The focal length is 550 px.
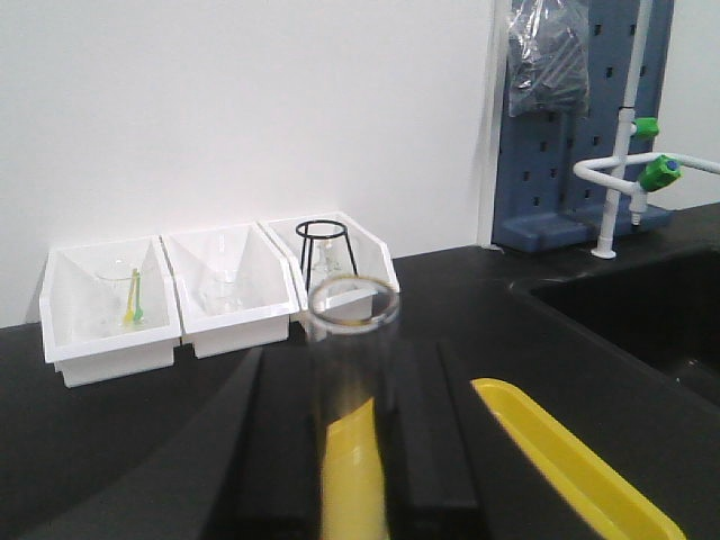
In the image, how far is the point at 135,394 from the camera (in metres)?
0.685

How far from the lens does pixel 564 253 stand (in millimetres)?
1100

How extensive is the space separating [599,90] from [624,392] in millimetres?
675

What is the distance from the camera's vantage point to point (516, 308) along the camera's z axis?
0.889 m

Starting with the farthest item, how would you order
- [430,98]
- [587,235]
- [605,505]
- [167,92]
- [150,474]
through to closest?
[587,235] > [430,98] > [167,92] > [605,505] > [150,474]

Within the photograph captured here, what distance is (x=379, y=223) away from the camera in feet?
3.449

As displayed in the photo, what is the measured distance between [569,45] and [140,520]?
109.4 cm

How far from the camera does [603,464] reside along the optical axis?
0.533 meters

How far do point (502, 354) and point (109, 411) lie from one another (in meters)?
0.505

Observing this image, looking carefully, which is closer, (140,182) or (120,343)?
(120,343)

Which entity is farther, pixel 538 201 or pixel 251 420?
pixel 538 201

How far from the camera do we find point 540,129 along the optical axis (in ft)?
3.588

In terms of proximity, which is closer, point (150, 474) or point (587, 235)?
point (150, 474)

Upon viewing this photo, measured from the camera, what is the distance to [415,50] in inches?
38.00

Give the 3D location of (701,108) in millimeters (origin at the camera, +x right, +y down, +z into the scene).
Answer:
(825, -322, 1303)

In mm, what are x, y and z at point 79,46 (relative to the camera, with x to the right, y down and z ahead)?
(-367, -273, 763)

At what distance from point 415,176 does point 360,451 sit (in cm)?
97.6

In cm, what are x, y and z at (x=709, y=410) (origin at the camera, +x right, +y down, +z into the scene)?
(42.1, 19.1, 65.0)

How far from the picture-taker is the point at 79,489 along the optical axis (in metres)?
0.543

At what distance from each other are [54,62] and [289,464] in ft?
2.720

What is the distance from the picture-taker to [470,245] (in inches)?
45.30

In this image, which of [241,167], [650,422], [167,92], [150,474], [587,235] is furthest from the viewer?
[587,235]

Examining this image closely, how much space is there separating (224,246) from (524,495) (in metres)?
0.889
